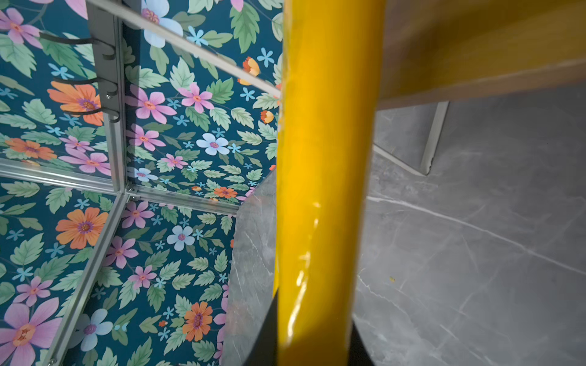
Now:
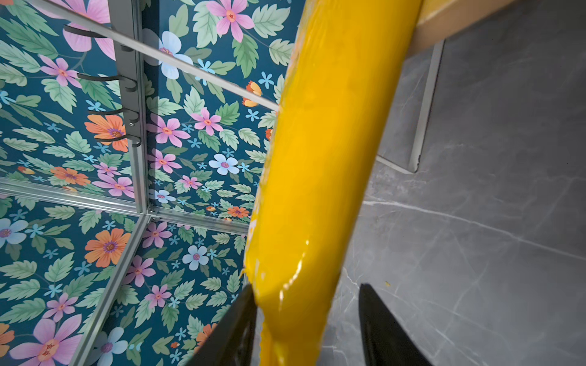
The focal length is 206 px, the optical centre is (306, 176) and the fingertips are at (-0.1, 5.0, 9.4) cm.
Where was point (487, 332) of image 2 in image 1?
[491, 332]
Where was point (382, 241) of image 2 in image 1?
[388, 238]
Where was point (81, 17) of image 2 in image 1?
out of view
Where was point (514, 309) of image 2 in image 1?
[519, 315]
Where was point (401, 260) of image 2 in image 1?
[407, 258]
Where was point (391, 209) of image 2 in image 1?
[399, 208]
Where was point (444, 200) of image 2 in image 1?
[457, 206]
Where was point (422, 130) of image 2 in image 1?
[437, 133]
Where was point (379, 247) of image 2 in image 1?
[384, 243]
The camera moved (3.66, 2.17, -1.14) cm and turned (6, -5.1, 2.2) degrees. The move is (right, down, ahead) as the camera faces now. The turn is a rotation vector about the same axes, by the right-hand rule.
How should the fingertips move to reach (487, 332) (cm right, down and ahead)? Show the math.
Same point in image 1: (491, 332)
Lens distortion: small
Without the rotation = (491, 332) rotated by (-6, 5.1, -2.2) degrees = (556, 378)
Parallax in x = 556 − 487 = 69 px
Pixels from centre = 556 − 306 = 250 px
Depth = (focal length × move right − pixels from centre × move ahead) ÷ parallax = (206 × 3.66 − 250 × (-1.14)) ÷ 69 = (753.96 − (-285)) ÷ 69 = 1038.96 ÷ 69 = 15.1 cm
Right of the camera ≈ 13.3 cm
Down from the camera ≈ 10.8 cm
From the fingertips = (right, down, depth) − fingertips = (13.3, 10.8, 15.1) − (-0.1, 5.0, 9.4) = (13.4, 5.8, 5.7) cm
If I closed now, would that point be between the fingertips? no
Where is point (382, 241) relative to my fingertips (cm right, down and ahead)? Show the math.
Same point in image 1: (388, 238)
Lens distortion: small
Without the rotation = (388, 238) rotated by (-6, 5.1, -2.2) degrees = (417, 262)
Parallax in x = 417 − 382 = 35 px
Pixels from centre = 417 − 306 = 111 px
Depth = (focal length × move right − pixels from centre × move ahead) ÷ parallax = (206 × 3.66 − 111 × (-1.14)) ÷ 35 = (753.96 − (-126.54)) ÷ 35 = 880.5 ÷ 35 = 25.2 cm
Right of the camera ≈ 9.3 cm
Down from the camera ≈ 7.4 cm
From the fingertips = (right, down, depth) − fingertips = (9.3, 7.4, 25.2) − (-0.1, 5.0, 9.4) = (9.4, 2.4, 15.8) cm
If I closed now, would that point be between the fingertips? no
